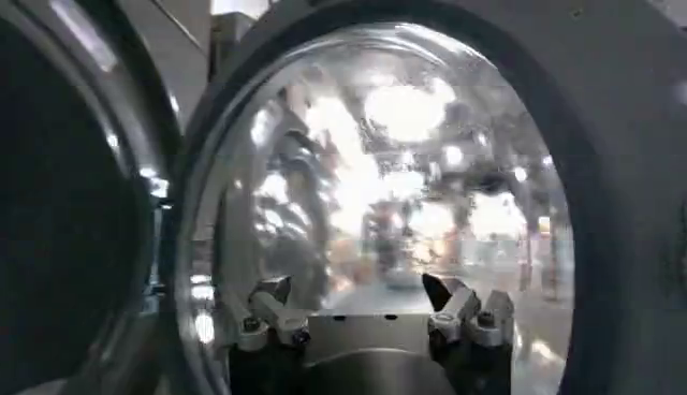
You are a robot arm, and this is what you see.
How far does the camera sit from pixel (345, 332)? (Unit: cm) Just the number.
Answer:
13.2
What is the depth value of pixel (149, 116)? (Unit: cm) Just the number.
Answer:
37.3
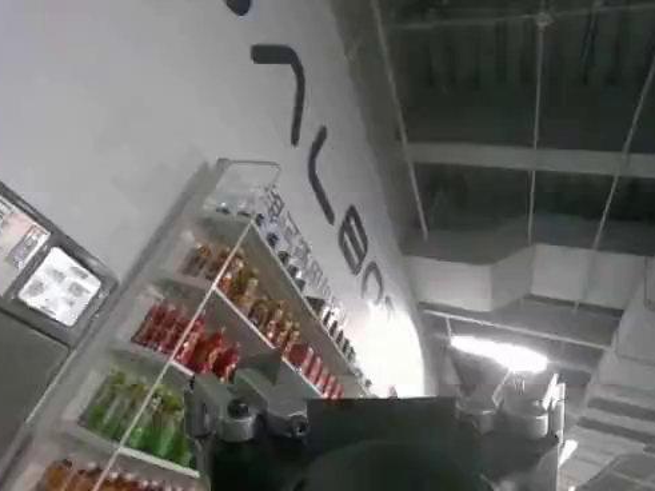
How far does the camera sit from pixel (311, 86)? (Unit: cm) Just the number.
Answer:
259.9
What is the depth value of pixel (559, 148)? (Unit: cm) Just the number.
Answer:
321.1
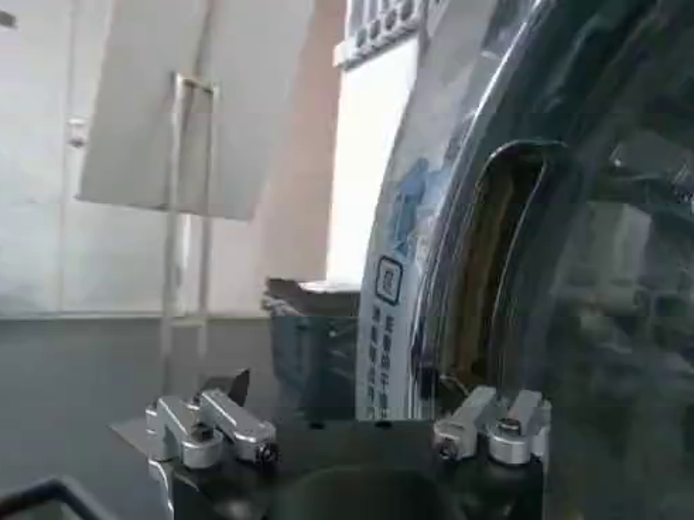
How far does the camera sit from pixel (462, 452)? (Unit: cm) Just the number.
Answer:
12.7
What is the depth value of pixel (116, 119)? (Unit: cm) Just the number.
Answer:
105.7
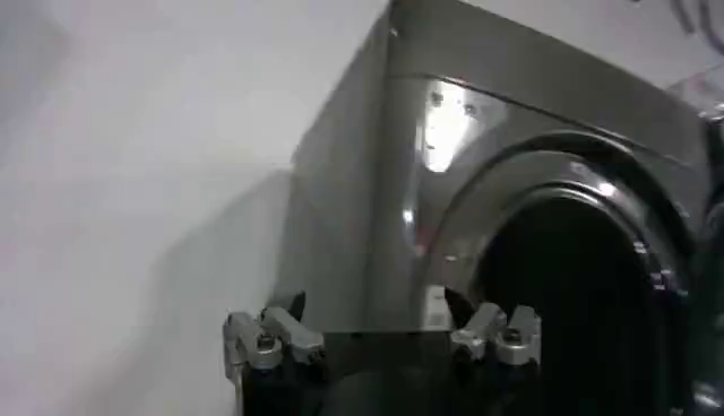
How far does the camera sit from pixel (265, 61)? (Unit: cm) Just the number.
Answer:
116.3
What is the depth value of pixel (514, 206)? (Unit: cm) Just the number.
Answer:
50.0
